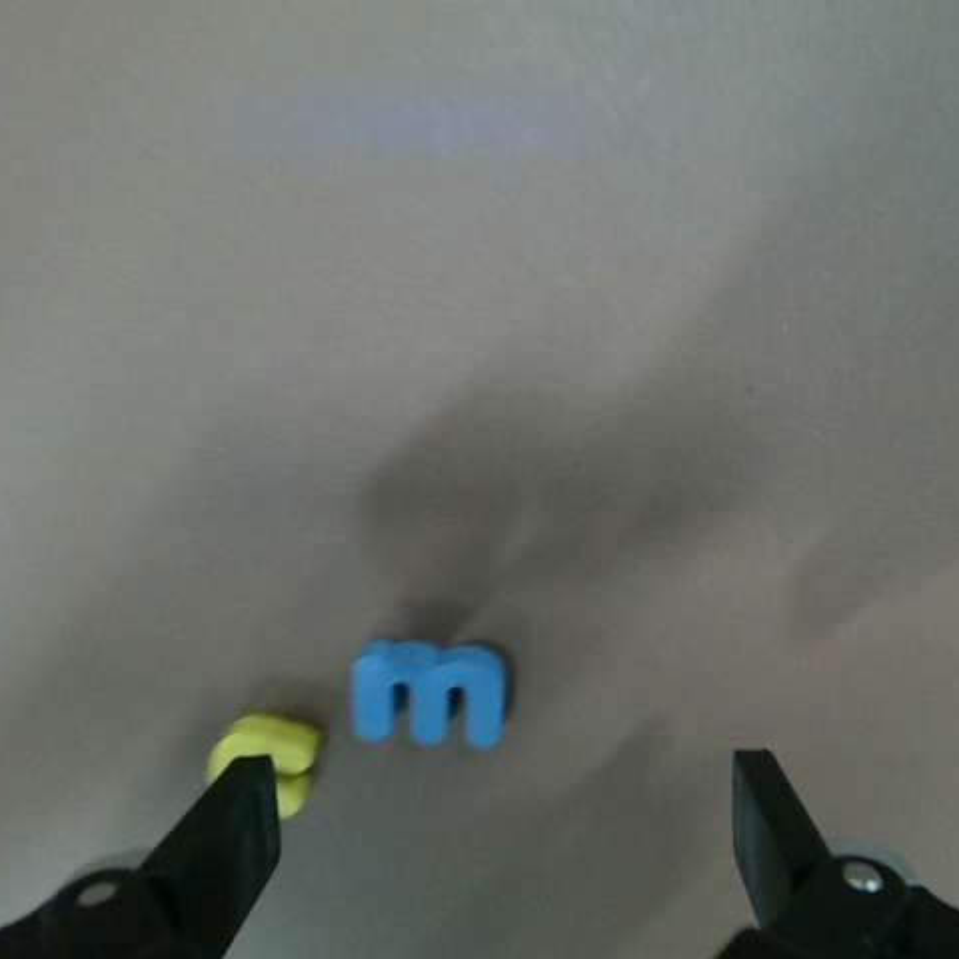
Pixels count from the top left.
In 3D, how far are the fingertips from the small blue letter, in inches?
1.4
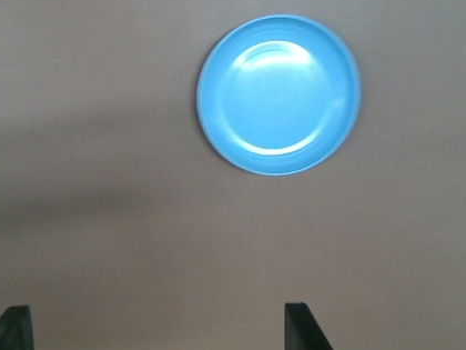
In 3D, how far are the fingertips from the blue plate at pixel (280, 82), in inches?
16.8
